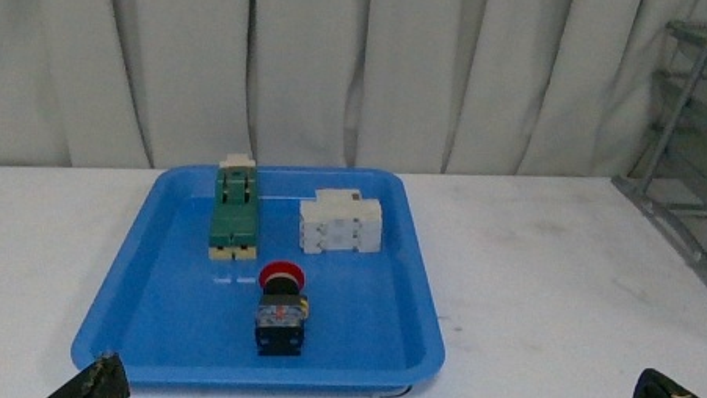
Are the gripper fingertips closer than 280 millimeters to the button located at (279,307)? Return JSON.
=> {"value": false}
